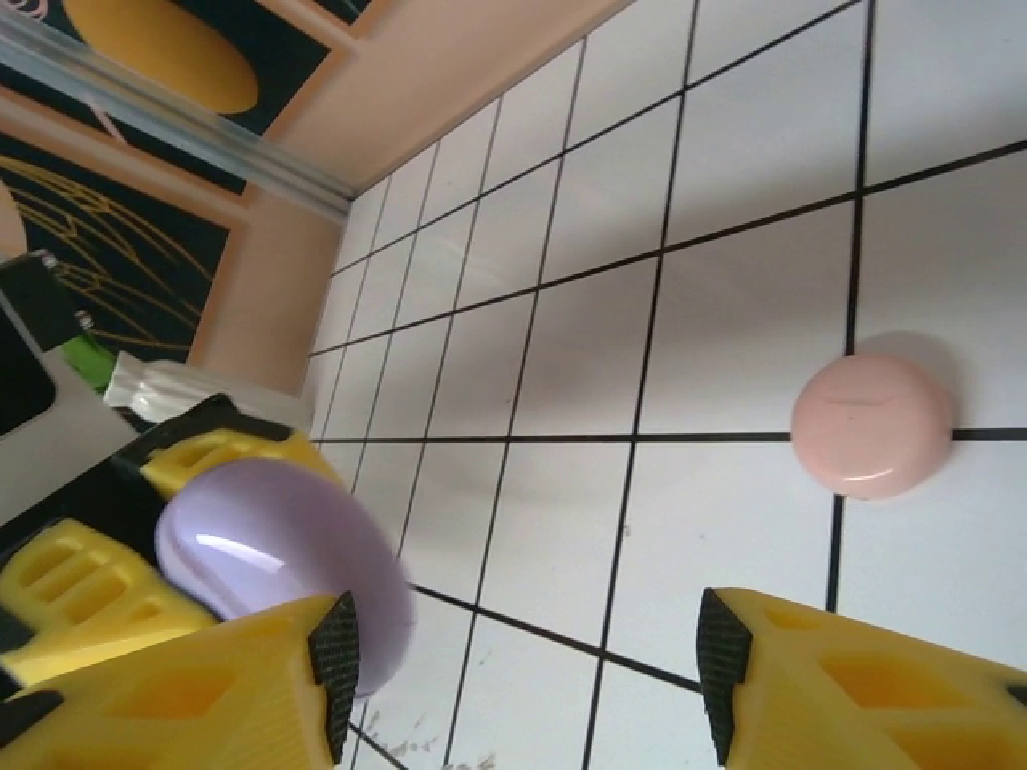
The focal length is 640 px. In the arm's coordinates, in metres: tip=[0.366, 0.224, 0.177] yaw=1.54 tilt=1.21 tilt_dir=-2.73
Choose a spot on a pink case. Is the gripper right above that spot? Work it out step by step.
Pink case: pixel (872, 427)
Where the gripper would land: (952, 693)
Offset right in the picture ≈ 0.011 m (as if seen from straight overhead; perspective puts the point's pixel left of the landing spot)
Offset up in the picture ≈ 0.075 m
Picture right, in the arm's axes = (cos(yaw), sin(yaw)) = (cos(1.54), sin(1.54)) = (0.031, 1.000)
Picture up, in the arm's axes = (-sin(yaw), cos(yaw)) = (-1.000, 0.031)
Move = offset right · picture right + offset up · picture up = 0.011 · (0.031, 1.000) + 0.075 · (-1.000, 0.031) = (-0.075, 0.013) m
New position = tip + move = (0.366, 0.224) + (-0.075, 0.013) = (0.291, 0.237) m
Length of the move = √((-0.075)² + 0.013²) = 0.076 m
Lined up (within 0.02 m)? 0.076 ≥ 0.02, so no
